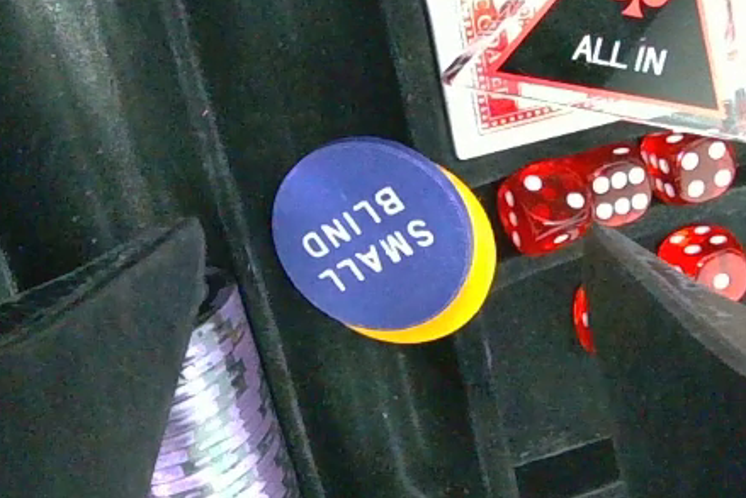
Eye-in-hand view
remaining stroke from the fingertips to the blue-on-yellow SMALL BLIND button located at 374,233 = 10 millimetres
